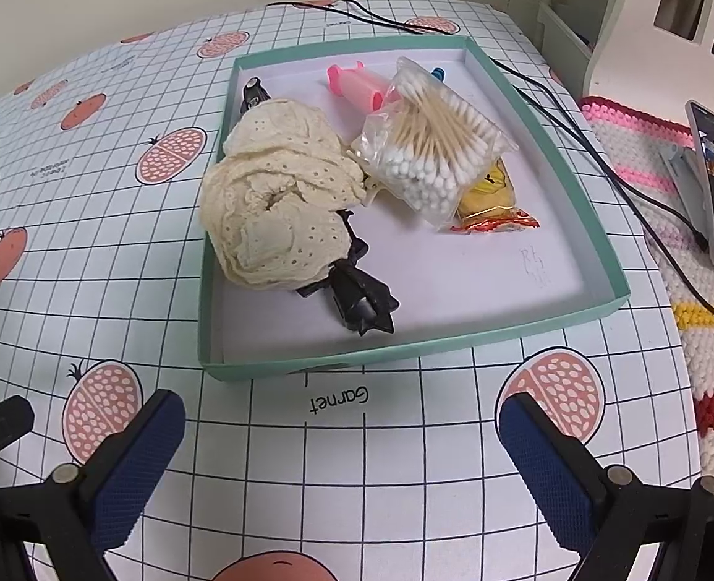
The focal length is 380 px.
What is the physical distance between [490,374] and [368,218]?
0.119m

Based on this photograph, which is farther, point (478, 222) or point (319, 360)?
point (478, 222)

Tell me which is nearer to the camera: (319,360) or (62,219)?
(319,360)

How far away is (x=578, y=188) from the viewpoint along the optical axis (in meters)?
0.206

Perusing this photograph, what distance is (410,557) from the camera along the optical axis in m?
0.144

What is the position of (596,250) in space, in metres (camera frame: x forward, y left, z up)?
(0.196, -0.146, 0.022)

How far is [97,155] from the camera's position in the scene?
0.944 feet

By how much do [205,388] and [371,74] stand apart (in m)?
0.242

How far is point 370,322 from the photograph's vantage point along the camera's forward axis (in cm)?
18.2

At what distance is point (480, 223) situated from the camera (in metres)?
0.206

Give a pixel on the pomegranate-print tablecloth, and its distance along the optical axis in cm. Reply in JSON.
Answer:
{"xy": [394, 495], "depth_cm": 15.9}

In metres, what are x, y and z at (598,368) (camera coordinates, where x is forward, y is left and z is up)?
(0.182, -0.138, -0.047)

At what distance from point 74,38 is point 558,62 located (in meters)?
0.815

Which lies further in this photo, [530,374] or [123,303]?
[123,303]

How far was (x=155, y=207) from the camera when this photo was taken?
25.0 centimetres

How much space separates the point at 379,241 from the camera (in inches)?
8.86

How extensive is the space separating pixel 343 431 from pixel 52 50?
0.792 meters

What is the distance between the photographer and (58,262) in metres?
0.230
